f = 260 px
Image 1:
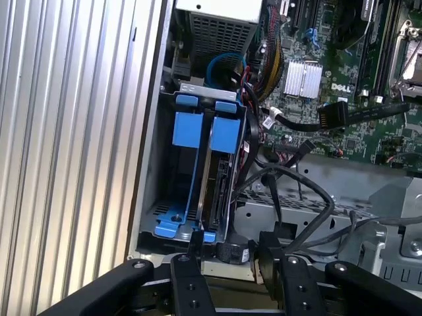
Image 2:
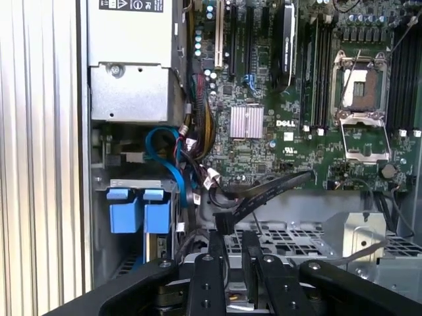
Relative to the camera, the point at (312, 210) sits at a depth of 38cm.
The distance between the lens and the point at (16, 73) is 36cm.
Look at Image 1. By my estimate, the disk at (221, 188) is 21cm from the camera.
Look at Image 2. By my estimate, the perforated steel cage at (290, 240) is 34cm from the camera.
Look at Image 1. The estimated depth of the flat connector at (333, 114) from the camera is 14cm.
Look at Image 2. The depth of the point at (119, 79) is 21cm.
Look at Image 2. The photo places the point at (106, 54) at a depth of 20cm.
